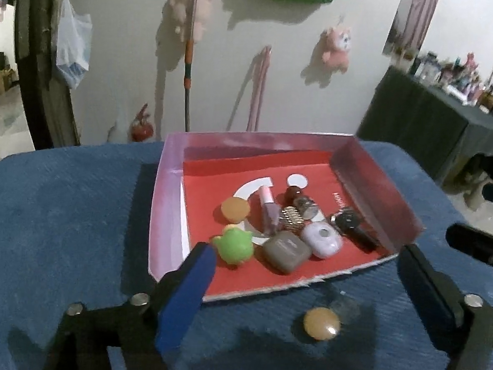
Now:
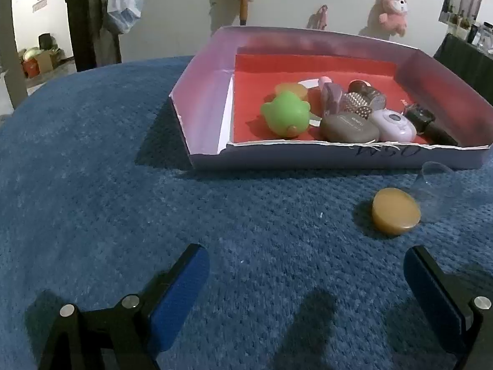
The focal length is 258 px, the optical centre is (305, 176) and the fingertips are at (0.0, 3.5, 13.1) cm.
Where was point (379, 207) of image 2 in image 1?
[309, 328]
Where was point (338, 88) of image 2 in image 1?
[276, 207]
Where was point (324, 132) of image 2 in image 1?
[265, 256]
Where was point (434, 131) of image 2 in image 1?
[359, 234]
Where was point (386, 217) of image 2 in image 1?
[313, 334]
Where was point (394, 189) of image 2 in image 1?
[321, 309]
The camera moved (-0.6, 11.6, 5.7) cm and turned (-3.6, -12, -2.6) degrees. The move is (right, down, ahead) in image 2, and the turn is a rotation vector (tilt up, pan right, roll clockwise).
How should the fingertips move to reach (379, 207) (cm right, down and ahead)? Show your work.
Match in image 1: (309, 328)
Lens distortion: too large to triangulate
Estimated depth: about 17.4 cm
Right of the camera: about 5.2 cm
Down from the camera: about 2.2 cm
From the fingertips = (right, down, depth) - fingertips = (5.2, 2.2, 17.4) - (0.0, 3.5, 13.1) = (5.2, -1.3, 4.3) cm
Would the fingertips close on that exact spot? no
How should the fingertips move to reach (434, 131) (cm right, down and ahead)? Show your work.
Match in image 1: (359, 234)
Lens distortion: too large to triangulate
Estimated depth: about 26.8 cm
Right of the camera: about 14.9 cm
Down from the camera: about -5.2 cm
From the fingertips = (right, down, depth) - fingertips = (14.9, -5.2, 26.8) - (0.0, 3.5, 13.1) = (14.9, -8.7, 13.7) cm
Would the fingertips close on that exact spot? no
